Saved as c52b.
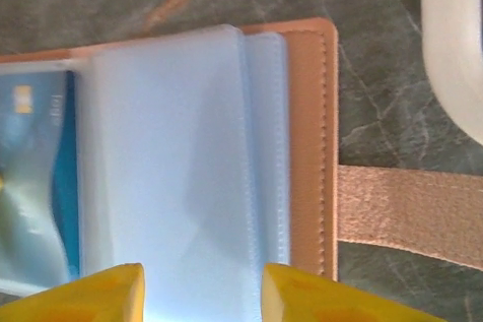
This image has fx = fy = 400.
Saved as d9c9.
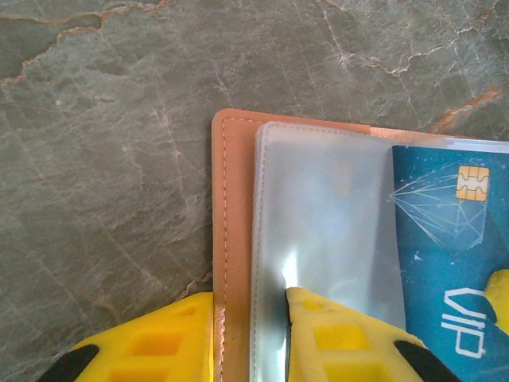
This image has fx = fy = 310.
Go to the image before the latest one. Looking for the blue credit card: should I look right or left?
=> left
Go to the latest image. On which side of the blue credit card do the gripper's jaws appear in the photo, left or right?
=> left
